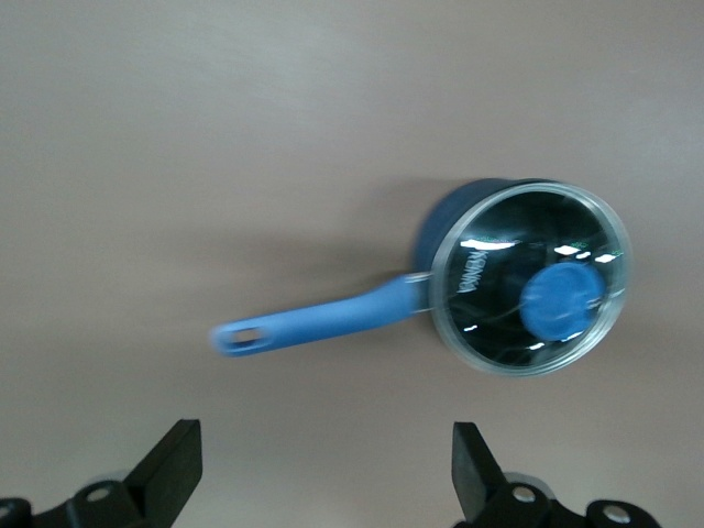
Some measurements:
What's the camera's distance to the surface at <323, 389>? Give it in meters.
approximately 0.464 meters
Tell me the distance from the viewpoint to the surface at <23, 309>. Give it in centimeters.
approximately 39.7 centimeters
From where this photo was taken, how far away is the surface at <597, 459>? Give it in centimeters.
approximately 54.2 centimeters
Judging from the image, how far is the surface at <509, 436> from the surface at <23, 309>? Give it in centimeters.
approximately 53.8 centimeters
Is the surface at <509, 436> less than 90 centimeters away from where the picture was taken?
yes
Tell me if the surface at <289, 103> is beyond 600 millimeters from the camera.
no
